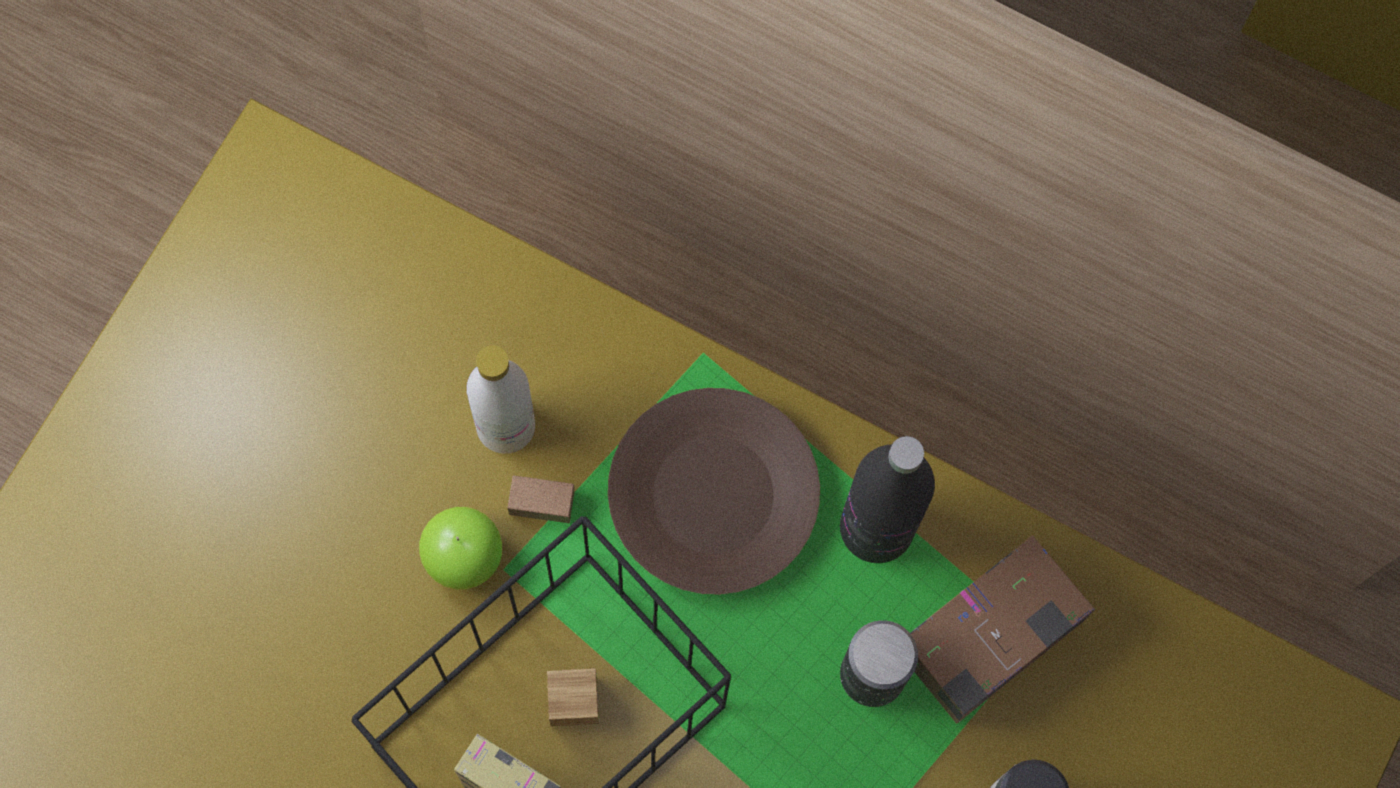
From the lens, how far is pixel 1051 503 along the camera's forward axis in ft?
10.790

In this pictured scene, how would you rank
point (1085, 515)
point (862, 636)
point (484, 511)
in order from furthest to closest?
point (1085, 515) → point (484, 511) → point (862, 636)

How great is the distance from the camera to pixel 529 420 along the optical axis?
2.484 m

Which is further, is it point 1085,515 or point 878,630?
point 1085,515

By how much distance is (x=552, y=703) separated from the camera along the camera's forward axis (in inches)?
95.41

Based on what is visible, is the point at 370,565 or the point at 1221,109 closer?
the point at 370,565

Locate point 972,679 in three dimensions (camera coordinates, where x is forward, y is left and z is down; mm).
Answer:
(2421, -264, 277)

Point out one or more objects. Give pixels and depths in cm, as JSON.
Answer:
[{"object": "plate", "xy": [713, 491], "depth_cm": 252.9}]

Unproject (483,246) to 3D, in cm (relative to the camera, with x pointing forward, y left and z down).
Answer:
(260.1, 22.5, -15.3)

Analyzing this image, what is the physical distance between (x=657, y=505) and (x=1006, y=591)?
0.361m

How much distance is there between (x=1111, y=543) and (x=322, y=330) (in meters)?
1.193

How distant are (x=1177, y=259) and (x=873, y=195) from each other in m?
0.412

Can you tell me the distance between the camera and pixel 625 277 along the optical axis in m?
3.361

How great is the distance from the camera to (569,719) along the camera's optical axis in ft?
7.961

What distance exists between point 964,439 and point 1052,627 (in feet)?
2.919

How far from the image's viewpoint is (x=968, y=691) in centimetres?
241.7

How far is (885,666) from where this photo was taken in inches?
93.10

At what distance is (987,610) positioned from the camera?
2.439 m
